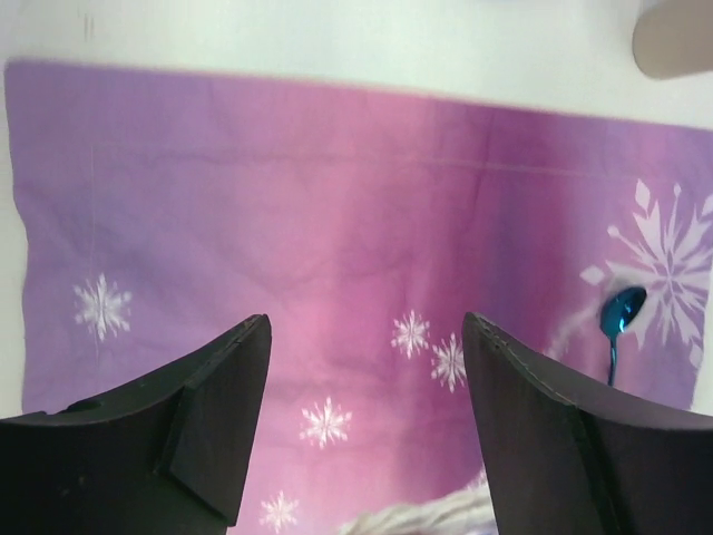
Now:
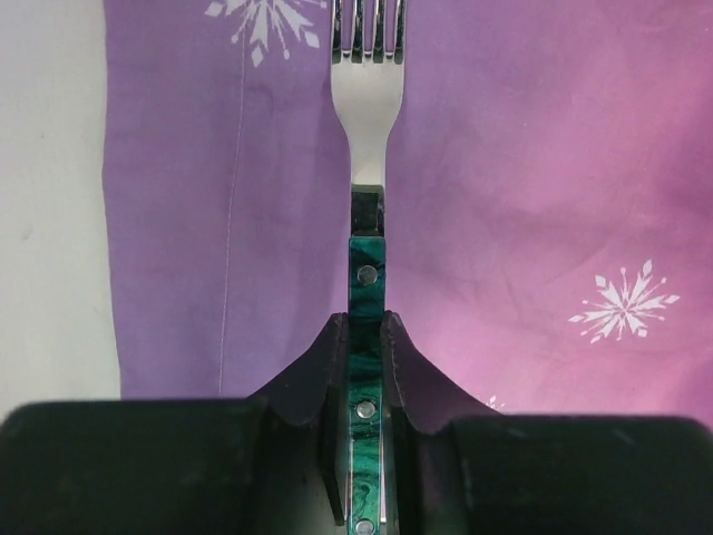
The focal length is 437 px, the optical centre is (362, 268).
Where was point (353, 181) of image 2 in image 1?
hidden
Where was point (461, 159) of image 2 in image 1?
hidden
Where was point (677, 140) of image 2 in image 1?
[320, 338]
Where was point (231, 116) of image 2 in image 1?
[91, 363]
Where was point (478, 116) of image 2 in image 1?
hidden
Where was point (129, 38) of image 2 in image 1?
[37, 337]
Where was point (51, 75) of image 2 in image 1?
out of view
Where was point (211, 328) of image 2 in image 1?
hidden
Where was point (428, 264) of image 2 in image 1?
hidden
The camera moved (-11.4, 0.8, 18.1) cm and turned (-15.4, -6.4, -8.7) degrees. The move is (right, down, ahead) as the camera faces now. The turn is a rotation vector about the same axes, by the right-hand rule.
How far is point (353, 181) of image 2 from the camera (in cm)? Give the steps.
Match in image 1: hidden, so can't triangulate
Depth ≈ 13.6 cm
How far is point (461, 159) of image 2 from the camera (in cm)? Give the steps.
Match in image 1: hidden, so can't triangulate
Depth ≈ 16.3 cm
